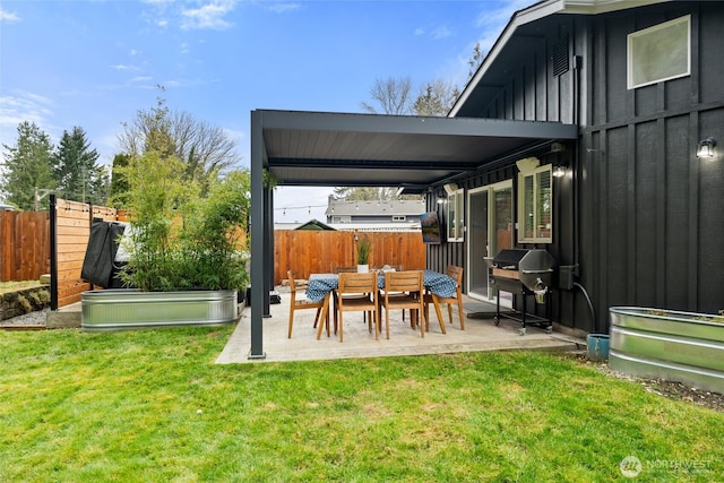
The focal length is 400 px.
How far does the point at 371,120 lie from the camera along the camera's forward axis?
157 inches

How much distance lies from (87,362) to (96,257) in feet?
8.21

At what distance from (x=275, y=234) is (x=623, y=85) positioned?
7.70 m

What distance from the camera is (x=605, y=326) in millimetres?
4223

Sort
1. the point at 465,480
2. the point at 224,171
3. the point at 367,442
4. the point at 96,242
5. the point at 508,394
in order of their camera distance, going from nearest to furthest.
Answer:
1. the point at 465,480
2. the point at 367,442
3. the point at 508,394
4. the point at 96,242
5. the point at 224,171

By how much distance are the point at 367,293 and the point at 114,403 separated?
2807mm

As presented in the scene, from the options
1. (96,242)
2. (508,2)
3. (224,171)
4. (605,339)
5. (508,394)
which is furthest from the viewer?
(224,171)

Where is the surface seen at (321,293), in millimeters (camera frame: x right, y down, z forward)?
(-449, 582, 4449)

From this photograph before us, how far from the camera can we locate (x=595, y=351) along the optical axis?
387 cm

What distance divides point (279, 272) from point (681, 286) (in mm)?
8277

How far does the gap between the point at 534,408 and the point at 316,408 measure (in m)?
1.48

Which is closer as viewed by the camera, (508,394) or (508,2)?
(508,394)

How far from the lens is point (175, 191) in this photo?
5.33m

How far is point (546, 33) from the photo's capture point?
195 inches

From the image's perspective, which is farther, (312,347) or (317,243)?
(317,243)

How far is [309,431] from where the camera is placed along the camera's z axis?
241 centimetres

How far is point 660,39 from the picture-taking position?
383 cm

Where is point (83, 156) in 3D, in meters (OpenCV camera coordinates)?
(-15.60, -4.75, 22.27)

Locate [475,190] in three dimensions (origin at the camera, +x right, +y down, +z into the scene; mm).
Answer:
(2012, -901, 7043)

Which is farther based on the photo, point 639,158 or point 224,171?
point 224,171

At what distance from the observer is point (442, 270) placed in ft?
27.8

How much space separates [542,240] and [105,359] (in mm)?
5046

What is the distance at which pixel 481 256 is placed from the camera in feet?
23.6
